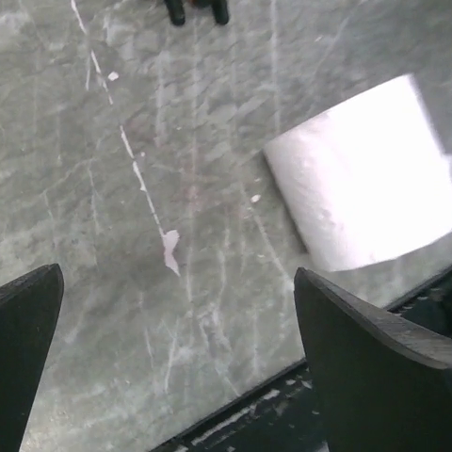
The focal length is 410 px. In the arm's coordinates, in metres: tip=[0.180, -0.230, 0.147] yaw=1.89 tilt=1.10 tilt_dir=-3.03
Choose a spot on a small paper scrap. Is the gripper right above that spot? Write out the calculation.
Small paper scrap: at (169, 250)
Going straight down, the gripper lands at: (107, 286)
Gap right in the image ≈ 0.044 m
Gap up in the image ≈ 0.028 m
Image right, in the arm's axes = (cos(yaw), sin(yaw)) = (cos(1.89), sin(1.89)) = (-0.314, 0.949)
Image up, in the arm's axes = (-sin(yaw), cos(yaw)) = (-0.949, -0.314)
Move = gap right × image right + gap up × image up = 0.044 × (-0.314, 0.949) + 0.028 × (-0.949, -0.314) = (-0.040, 0.033) m
Goal = tip + move = (0.180, -0.230) + (-0.040, 0.033) = (0.140, -0.197) m
Distance to move = √((-0.040)² + 0.033²) = 0.052 m
Lined up (within 0.02 m)? 0.052 ≥ 0.02, so no
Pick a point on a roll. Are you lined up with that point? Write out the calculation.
Roll: at (365, 185)
Going straight down, the gripper lands at: (107, 286)
Gap right in the image ≈ 0.136 m
Gap up in the image ≈ 0.061 m
Image right, in the arm's axes = (cos(yaw), sin(yaw)) = (cos(1.89), sin(1.89)) = (-0.314, 0.949)
Image up, in the arm's axes = (-sin(yaw), cos(yaw)) = (-0.949, -0.314)
Move = gap right × image right + gap up × image up = 0.136 × (-0.314, 0.949) + 0.061 × (-0.949, -0.314) = (-0.101, 0.110) m
Goal = tip + move = (0.180, -0.230) + (-0.101, 0.110) = (0.079, -0.120) m
Distance to move = √((-0.101)² + 0.110²) = 0.149 m
Lined up (within 0.02 m)? 0.149 ≥ 0.02, so no
